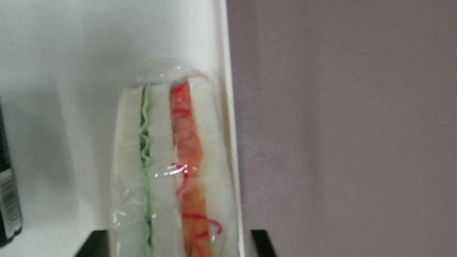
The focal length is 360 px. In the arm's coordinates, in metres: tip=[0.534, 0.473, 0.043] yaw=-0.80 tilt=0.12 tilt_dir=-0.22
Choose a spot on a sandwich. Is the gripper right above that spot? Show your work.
Sandwich: at (178, 202)
Spot straight below the gripper: (182, 242)
Gap right in the picture ≈ -0.002 m
Gap up in the picture ≈ 0.018 m
Picture right, in the arm's axes = (cos(yaw), sin(yaw)) = (cos(-0.80), sin(-0.80)) = (0.697, -0.717)
Picture up, in the arm's axes = (-sin(yaw), cos(yaw)) = (0.717, 0.697)
Move = gap right × picture right + gap up × picture up = -0.002 × (0.697, -0.717) + 0.018 × (0.717, 0.697) = (0.012, 0.014) m
Target = tip + move = (0.534, 0.473) + (0.012, 0.014) = (0.546, 0.487) m
Distance to move = √(0.012² + 0.014²) = 0.018 m
Lined up (within 0.02 m)? 0.018 < 0.02, so yes
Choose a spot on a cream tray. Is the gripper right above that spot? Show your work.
Cream tray: at (44, 8)
Spot straight below the gripper: (182, 242)
Gap right in the picture ≈ -0.069 m
Gap up in the picture ≈ 0.111 m
Picture right, in the arm's axes = (cos(yaw), sin(yaw)) = (cos(-0.80), sin(-0.80)) = (0.697, -0.717)
Picture up, in the arm's axes = (-sin(yaw), cos(yaw)) = (0.717, 0.697)
Move = gap right × picture right + gap up × picture up = -0.069 × (0.697, -0.717) + 0.111 × (0.717, 0.697) = (0.031, 0.127) m
Target = tip + move = (0.534, 0.473) + (0.031, 0.127) = (0.565, 0.600) m
Distance to move = √(0.031² + 0.127²) = 0.131 m
Lined up (within 0.02 m)? 0.131 ≥ 0.02, so no
